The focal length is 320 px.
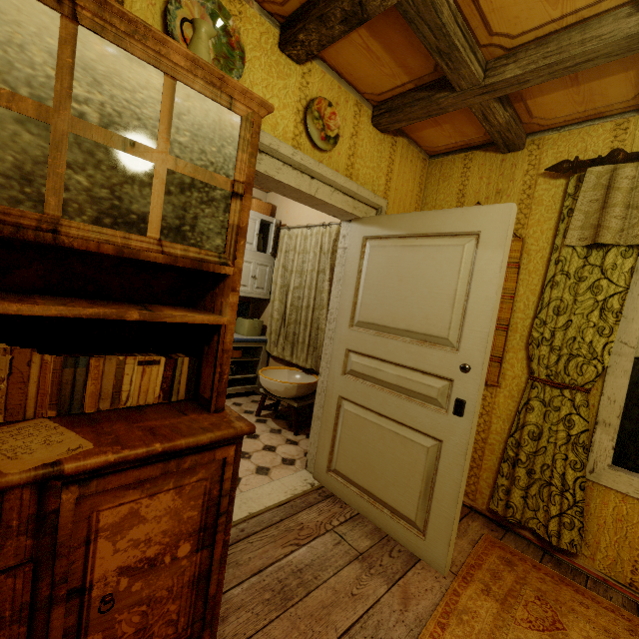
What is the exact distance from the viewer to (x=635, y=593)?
6.14ft

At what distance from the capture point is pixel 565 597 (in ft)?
5.93

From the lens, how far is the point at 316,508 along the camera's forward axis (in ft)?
7.46

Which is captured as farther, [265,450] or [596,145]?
[265,450]

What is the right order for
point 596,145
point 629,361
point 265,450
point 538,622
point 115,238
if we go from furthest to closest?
1. point 265,450
2. point 596,145
3. point 629,361
4. point 538,622
5. point 115,238

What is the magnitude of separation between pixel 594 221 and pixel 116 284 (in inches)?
104

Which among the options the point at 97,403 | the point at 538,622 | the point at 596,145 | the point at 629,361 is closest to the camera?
the point at 97,403

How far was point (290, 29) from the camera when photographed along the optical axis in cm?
168

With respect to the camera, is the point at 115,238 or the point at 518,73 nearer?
the point at 115,238

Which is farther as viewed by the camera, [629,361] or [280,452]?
[280,452]

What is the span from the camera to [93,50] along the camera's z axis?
0.88 metres

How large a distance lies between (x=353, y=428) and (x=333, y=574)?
2.79ft

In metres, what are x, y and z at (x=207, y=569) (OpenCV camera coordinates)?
(-0.43, 0.97, 1.24)

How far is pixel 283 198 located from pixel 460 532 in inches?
166

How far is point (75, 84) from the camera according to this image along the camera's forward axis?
2.85 ft

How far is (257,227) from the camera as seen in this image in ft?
13.9

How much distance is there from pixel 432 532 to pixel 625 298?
1.80 m

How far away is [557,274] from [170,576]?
103 inches

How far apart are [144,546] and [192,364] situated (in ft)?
2.13

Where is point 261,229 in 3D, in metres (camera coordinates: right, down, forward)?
(-0.86, -1.33, 4.71)

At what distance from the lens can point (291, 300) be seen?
402 centimetres

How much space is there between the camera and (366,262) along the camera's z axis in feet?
7.64

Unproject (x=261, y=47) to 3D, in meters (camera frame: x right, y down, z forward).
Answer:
(-0.31, -1.44, 1.69)
